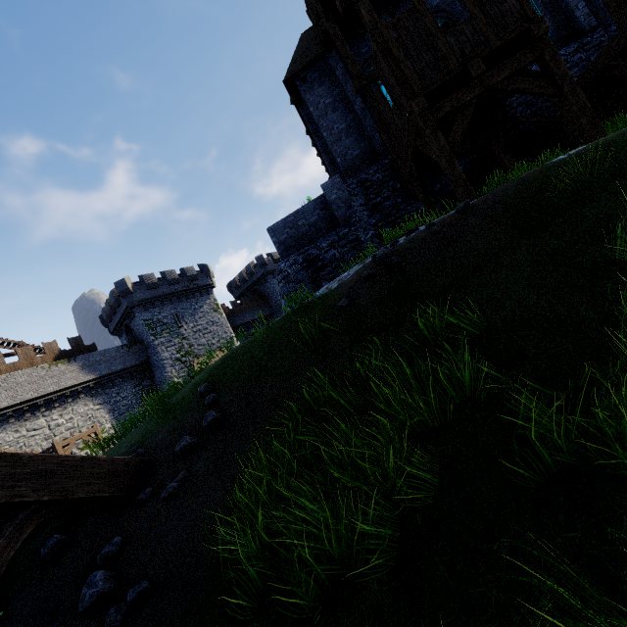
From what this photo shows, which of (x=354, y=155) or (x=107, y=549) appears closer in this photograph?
(x=107, y=549)

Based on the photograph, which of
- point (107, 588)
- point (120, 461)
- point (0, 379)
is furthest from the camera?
point (0, 379)

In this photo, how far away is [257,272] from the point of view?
4991cm

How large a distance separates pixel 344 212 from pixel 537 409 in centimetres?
1342

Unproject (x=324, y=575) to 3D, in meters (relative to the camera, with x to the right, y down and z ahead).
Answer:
(0.07, 1.73, 2.07)

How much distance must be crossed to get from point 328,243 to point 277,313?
3650 centimetres

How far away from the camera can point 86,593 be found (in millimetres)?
3027

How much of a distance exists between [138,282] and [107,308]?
20.3ft

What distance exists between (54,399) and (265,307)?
93.7ft

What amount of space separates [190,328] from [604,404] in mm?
39521

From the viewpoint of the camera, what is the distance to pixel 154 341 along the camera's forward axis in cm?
3462

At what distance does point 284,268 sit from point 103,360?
88.2 feet

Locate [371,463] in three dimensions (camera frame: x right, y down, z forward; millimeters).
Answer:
(533, 1376, 2869)

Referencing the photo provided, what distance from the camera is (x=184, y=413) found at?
5629mm

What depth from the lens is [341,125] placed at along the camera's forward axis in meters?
15.4

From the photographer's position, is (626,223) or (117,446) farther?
(117,446)

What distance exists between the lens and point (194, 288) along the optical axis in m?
39.7

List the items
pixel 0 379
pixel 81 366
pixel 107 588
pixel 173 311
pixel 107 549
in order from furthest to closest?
pixel 173 311 > pixel 81 366 > pixel 0 379 > pixel 107 549 > pixel 107 588

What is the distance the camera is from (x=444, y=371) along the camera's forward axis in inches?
132

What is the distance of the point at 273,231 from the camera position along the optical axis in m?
15.6

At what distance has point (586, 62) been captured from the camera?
1241 cm

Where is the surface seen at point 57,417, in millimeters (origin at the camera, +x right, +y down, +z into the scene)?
(-22077, 8991, 27016)

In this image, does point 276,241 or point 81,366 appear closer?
point 276,241
